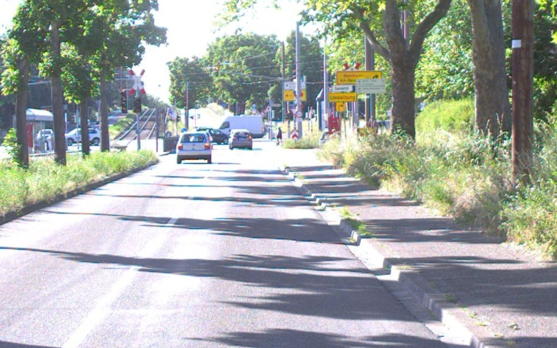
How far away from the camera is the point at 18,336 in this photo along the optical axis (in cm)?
1406

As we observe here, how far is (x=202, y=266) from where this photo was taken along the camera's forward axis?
69.5ft

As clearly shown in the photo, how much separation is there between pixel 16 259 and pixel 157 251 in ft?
6.78

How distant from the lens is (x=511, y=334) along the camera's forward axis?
1344cm

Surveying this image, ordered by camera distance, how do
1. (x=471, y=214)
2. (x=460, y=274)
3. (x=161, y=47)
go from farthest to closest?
(x=161, y=47), (x=471, y=214), (x=460, y=274)

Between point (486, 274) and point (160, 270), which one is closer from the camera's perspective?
point (486, 274)

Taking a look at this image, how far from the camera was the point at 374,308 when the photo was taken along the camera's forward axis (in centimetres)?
1630

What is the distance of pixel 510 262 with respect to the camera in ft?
66.4

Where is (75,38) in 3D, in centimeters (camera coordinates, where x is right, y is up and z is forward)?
(-609, 404, 5816)

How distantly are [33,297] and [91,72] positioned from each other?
51.1 metres

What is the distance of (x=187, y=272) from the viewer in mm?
20356

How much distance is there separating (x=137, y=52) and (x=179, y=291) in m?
59.3

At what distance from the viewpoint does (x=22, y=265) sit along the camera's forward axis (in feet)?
70.1

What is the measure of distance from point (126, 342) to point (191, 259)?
8.59 metres

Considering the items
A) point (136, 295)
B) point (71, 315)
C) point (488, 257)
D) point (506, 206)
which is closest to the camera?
point (71, 315)

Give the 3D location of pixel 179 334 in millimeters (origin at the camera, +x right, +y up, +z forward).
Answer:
(-717, -1164, 14142)

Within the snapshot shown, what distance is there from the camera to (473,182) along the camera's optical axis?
3209 cm

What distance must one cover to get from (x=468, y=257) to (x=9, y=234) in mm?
8491

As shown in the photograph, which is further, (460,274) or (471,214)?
(471,214)

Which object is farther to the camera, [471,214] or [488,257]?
[471,214]

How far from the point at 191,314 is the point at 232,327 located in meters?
1.12

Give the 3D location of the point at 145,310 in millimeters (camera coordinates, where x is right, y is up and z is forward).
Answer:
(-1099, -1120, 16030)

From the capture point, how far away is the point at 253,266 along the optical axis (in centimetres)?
2120
